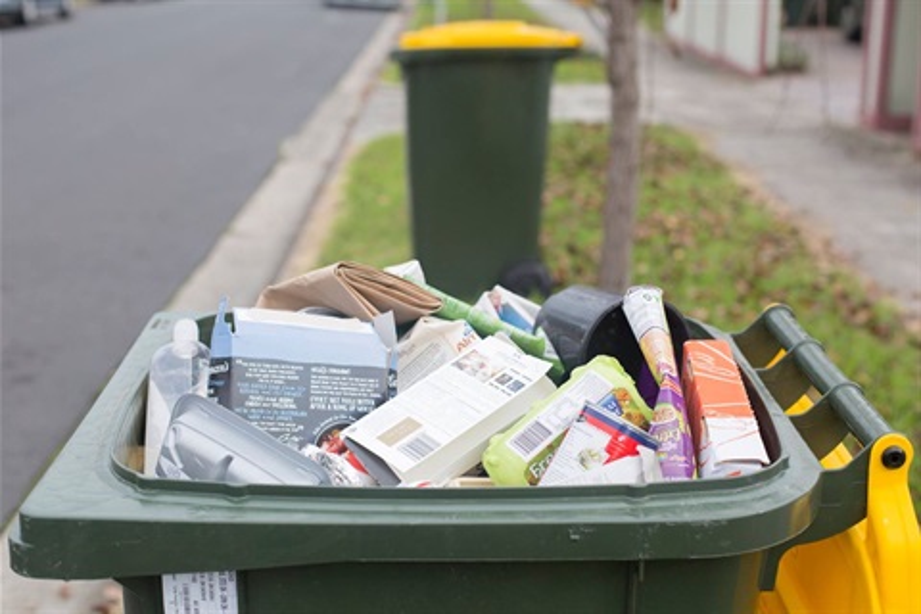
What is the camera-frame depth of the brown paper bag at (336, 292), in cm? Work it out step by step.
Edges: (269, 286), (439, 307)
Actual span across the view ≈ 34.3 cm
Apparent span = sqrt((439 - 269)^2 + (307 - 286)^2) = 171 px
Focal length ≈ 1250 px
Depth = focal length * actual span / apparent span = 1250 * 34.3 / 171 = 250.7 cm
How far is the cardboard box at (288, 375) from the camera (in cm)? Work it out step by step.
Edges: (208, 375), (392, 375)
Actual span across the view ≈ 32.7 cm
Apparent span = 392 - 208 = 184 px
Depth = focal length * actual span / apparent span = 1250 * 32.7 / 184 = 222.1 cm
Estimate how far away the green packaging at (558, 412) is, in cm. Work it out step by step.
Edges: (484, 470), (635, 383)
Actual span across the view ≈ 29.2 cm
Apparent span = sqrt((635 - 484)^2 + (470 - 383)^2) = 174 px
Depth = focal length * actual span / apparent span = 1250 * 29.2 / 174 = 209.8 cm
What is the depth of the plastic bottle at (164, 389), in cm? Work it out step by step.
Edges: (190, 318), (149, 476)
Actual span across the view ≈ 31.0 cm
Apparent span = sqrt((190 - 149)^2 + (476 - 318)^2) = 163 px
Depth = focal length * actual span / apparent span = 1250 * 31.0 / 163 = 237.7 cm
